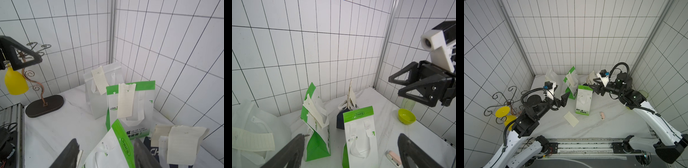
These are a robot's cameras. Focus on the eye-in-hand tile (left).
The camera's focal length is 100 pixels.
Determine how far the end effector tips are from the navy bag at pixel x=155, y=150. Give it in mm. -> 291 millimetres.
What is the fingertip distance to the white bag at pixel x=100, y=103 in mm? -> 449 millimetres.
